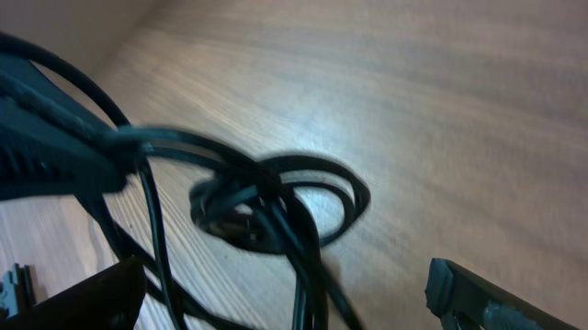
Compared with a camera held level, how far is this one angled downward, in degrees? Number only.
52
